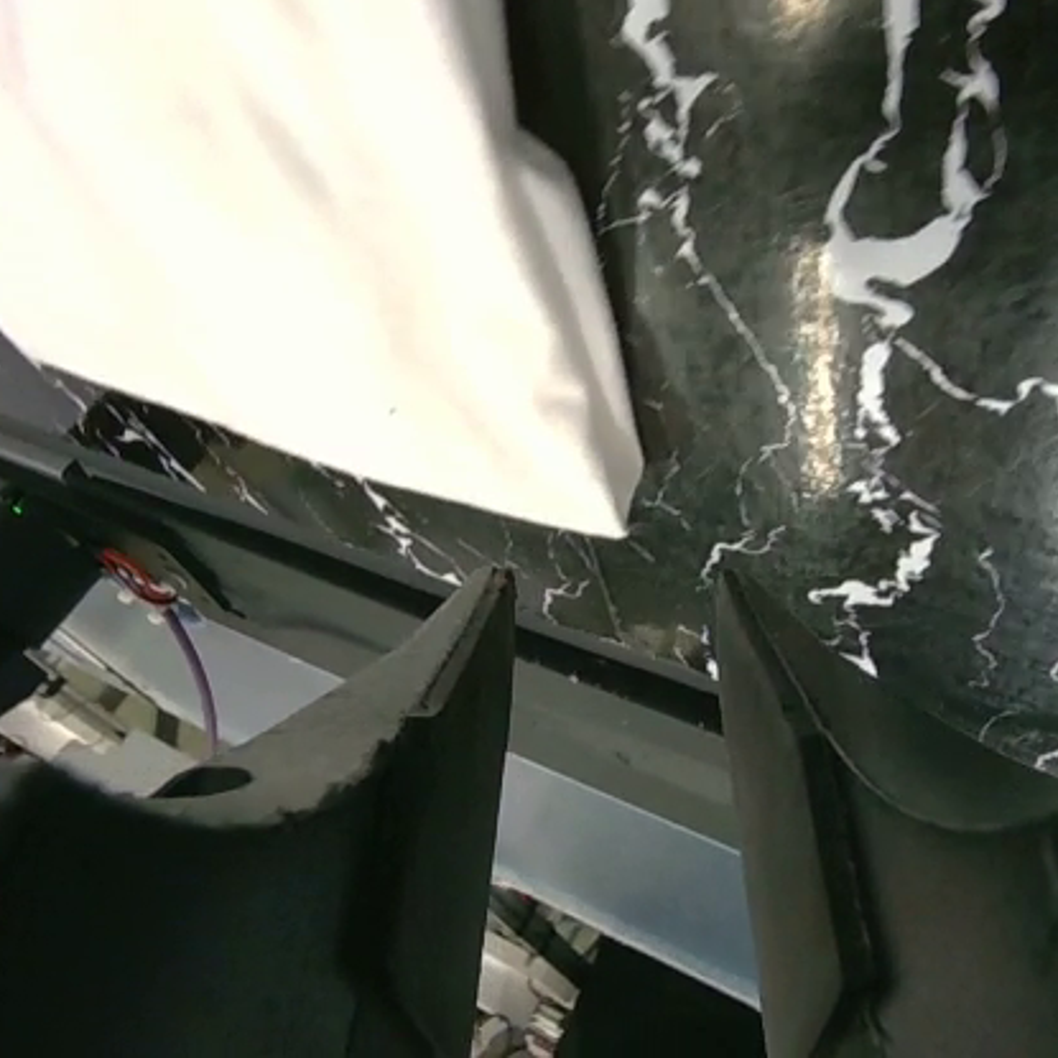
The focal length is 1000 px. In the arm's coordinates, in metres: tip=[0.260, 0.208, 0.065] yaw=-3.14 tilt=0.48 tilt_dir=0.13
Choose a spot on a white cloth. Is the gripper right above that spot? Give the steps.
White cloth: at (174, 82)
Spot straight below the gripper: (762, 333)
Offset right in the image ≈ -0.096 m
Offset up in the image ≈ 0.039 m
Image right, in the arm's axes = (cos(yaw), sin(yaw)) = (cos(-3.14), sin(-3.14)) = (-1.000, -0.002)
Image up, in the arm's axes = (-sin(yaw), cos(yaw)) = (0.002, -1.000)
Move = offset right × image right + offset up × image up = -0.096 × (-1.000, -0.002) + 0.039 × (0.002, -1.000) = (0.096, -0.039) m
Target = tip + move = (0.260, 0.208) + (0.096, -0.039) = (0.356, 0.169) m
Length of the move = √(0.096² + (-0.039)²) = 0.104 m
Lined up (within 0.02 m)? 0.104 ≥ 0.02, so no
